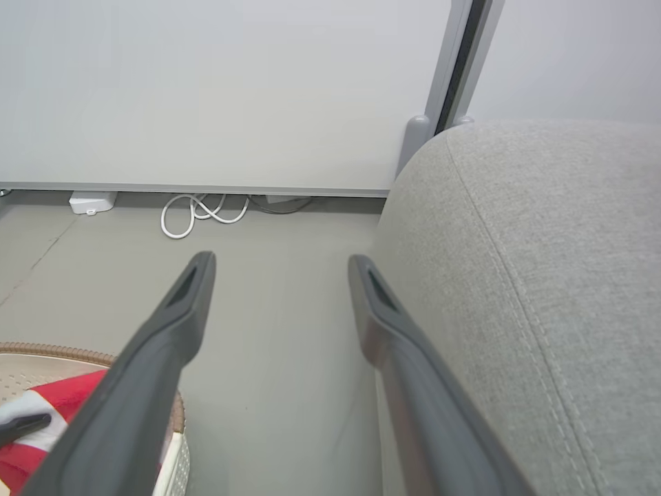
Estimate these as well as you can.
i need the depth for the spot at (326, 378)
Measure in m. 0.498 meters
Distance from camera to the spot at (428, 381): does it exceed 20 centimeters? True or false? false
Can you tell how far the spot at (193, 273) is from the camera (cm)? 9.0 centimeters
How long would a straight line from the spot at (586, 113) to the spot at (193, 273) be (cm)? 76.4 centimeters
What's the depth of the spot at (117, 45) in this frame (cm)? 49.6 centimeters
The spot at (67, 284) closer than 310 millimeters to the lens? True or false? false
